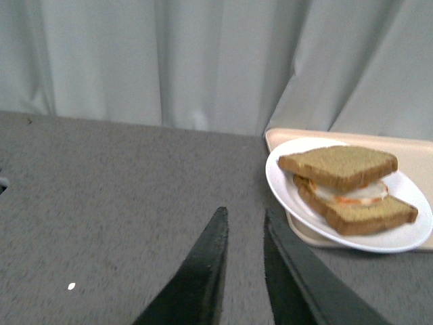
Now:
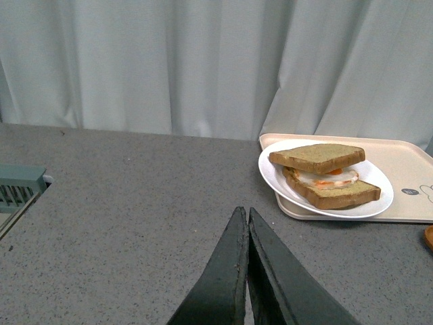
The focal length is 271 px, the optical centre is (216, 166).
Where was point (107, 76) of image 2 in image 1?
[81, 53]
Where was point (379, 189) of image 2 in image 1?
[415, 210]
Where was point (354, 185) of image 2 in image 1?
[384, 204]
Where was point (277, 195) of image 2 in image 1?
[288, 213]
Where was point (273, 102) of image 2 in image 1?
[284, 92]
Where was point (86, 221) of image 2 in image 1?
[44, 245]
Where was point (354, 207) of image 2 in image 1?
[385, 232]
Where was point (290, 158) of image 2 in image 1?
[306, 167]
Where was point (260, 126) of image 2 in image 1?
[266, 120]
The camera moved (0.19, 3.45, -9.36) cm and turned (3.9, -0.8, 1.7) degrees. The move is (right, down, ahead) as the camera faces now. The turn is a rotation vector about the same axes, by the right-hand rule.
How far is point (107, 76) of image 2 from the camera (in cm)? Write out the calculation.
Match in image 1: (81, 53)
Lens distortion: small
Without the rotation = (81, 53) rotated by (-3.9, 0.8, -1.7) degrees = (86, 79)
Shift in x = 86 - 107 = -21 px
Pixels from centre = 86 - 216 = -130 px
Depth = (focal length * move right - pixels from centre * move ahead) / shift = (271 * 0.19 - (-130) * (-9.36)) / (-21) = (51.49 - 1216.8) / (-21) = -1165.31 / (-21) = 55.5 cm
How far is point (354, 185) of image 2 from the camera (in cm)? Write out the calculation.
Match in image 1: (384, 204)
Lens distortion: small
Without the rotation = (384, 204) rotated by (-3.9, 0.8, -1.7) degrees = (393, 218)
Shift in x = 393 - 354 = 39 px
Pixels from centre = 393 - 216 = 177 px
Depth = (focal length * move right - pixels from centre * move ahead) / shift = (271 * 0.19 - 177 * (-9.36)) / 39 = (51.49 - (-1656.72)) / 39 = 1708.21 / 39 = 43.8 cm
